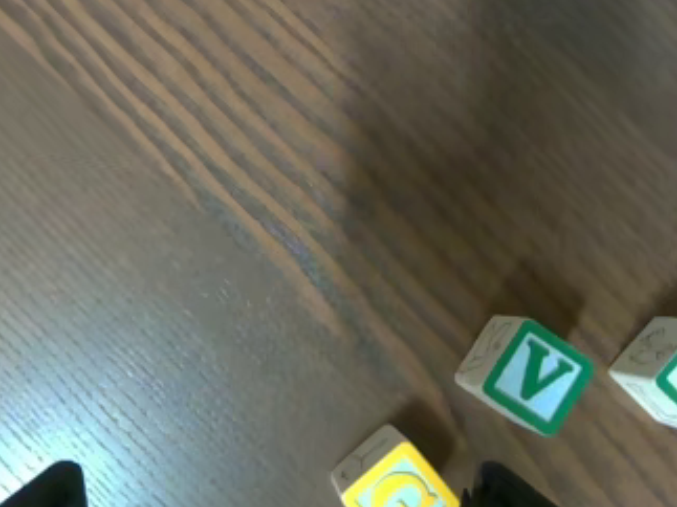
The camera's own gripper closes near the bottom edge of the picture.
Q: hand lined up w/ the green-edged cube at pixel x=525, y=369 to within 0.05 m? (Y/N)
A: N
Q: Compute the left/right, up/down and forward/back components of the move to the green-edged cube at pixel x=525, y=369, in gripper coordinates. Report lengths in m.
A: 0.086 m right / 0.061 m down / 0.120 m forward
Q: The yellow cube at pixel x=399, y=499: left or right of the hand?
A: right
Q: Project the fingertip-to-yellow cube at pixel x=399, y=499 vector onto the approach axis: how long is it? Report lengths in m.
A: 0.098 m
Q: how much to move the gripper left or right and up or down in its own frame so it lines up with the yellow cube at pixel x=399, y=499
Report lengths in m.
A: 0.043 m right / 0.098 m down
